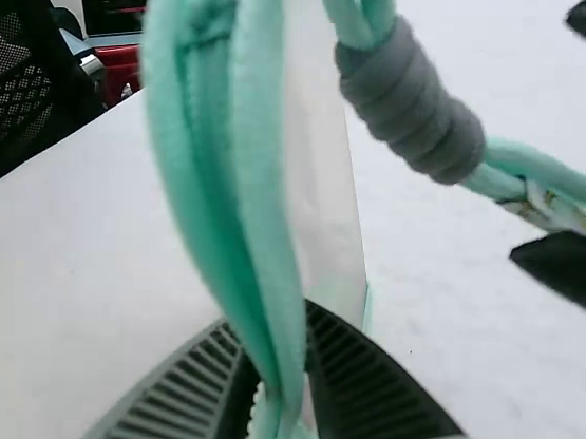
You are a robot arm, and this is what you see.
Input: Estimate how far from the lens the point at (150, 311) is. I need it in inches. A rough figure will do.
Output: 11 inches
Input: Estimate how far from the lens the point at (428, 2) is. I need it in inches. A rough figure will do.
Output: 17 inches
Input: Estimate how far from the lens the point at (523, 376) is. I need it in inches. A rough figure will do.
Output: 9 inches
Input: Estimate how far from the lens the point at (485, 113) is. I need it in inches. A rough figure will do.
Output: 13 inches
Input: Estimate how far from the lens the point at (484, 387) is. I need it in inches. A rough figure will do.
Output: 9 inches
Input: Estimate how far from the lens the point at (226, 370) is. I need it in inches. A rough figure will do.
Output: 6 inches
